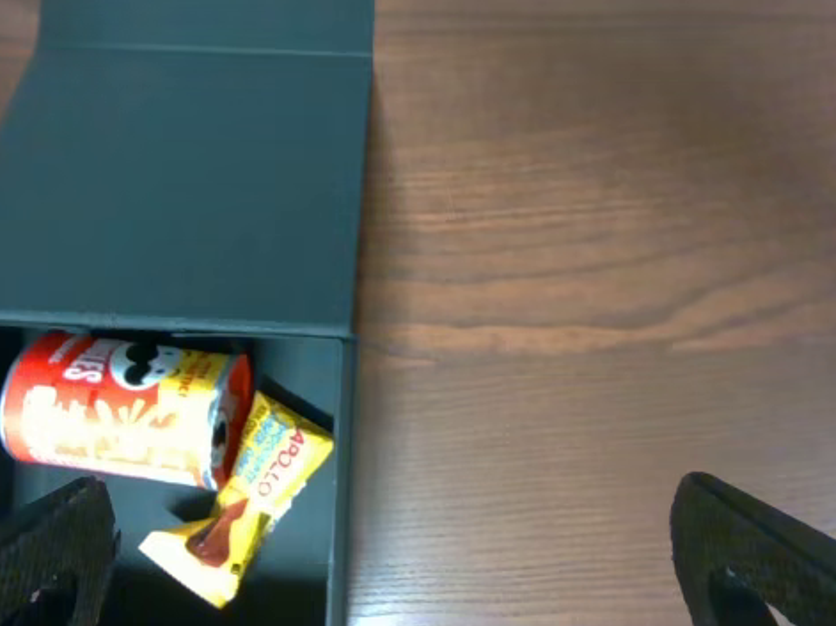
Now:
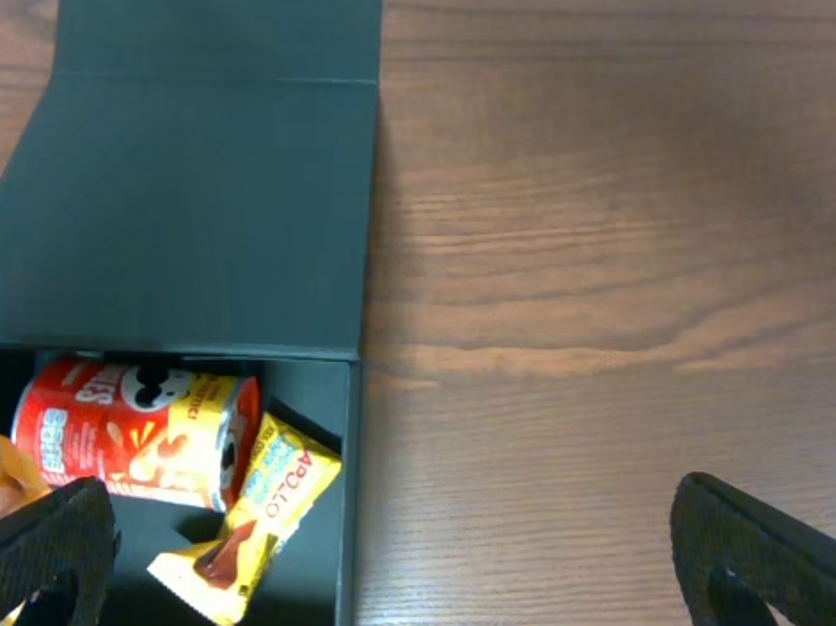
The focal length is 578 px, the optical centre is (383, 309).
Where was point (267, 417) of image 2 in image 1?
[258, 395]
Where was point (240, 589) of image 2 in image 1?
[232, 567]
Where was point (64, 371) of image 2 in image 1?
[52, 348]
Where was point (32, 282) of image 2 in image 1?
[18, 258]
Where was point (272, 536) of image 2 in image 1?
[264, 515]
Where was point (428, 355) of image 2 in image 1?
[422, 334]
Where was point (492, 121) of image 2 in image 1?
[488, 96]
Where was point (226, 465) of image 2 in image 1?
[217, 444]
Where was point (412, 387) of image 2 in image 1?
[406, 366]
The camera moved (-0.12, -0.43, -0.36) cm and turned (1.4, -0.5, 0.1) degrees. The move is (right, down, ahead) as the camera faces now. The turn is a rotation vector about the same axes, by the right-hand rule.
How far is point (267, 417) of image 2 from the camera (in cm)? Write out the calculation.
In image 1: (258, 395)
Lens distortion: small
Without the rotation = (258, 395) rotated by (-1.4, 0.5, -0.1) degrees = (263, 410)
Disparity in y = 410 - 417 = -7 px, too small to triangulate
Estimated depth ~ 32.4 cm
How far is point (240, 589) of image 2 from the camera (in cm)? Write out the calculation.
In image 1: (232, 567)
Lens distortion: small
Without the rotation = (232, 567) rotated by (-1.4, 0.5, -0.1) degrees = (236, 584)
Disparity in y = 584 - 589 = -5 px, too small to triangulate
Estimated depth ~ 30.3 cm
